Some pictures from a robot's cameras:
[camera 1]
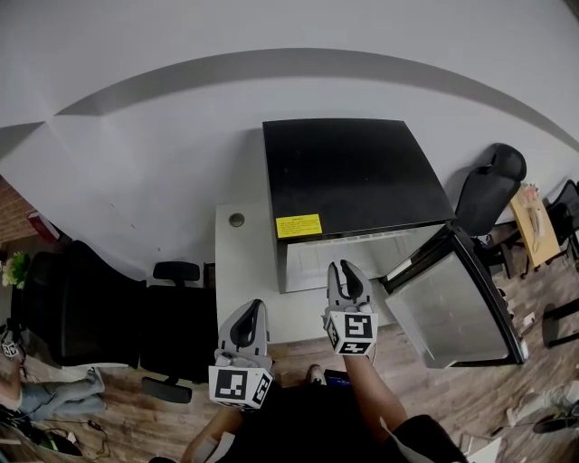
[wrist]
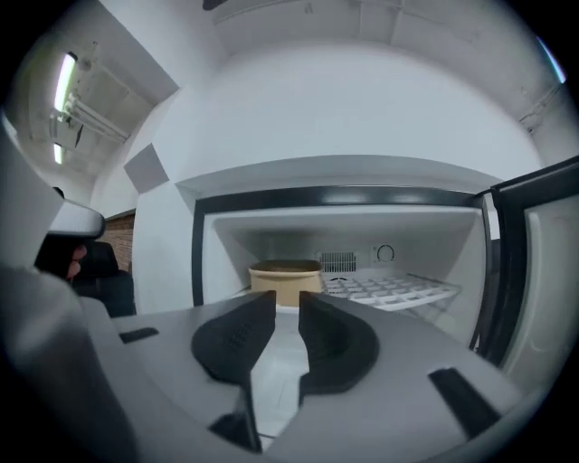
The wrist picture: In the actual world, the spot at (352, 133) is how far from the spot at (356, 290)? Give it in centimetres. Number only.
52.4
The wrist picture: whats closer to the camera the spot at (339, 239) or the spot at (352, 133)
spot at (339, 239)
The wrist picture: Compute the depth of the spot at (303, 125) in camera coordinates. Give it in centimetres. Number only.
46.4
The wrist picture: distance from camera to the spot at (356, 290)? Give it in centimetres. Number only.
21.8
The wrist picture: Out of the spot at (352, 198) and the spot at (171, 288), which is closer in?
spot at (352, 198)
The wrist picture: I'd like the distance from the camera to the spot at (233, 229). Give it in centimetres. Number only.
18.2
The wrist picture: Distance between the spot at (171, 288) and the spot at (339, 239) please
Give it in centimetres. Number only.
75.0
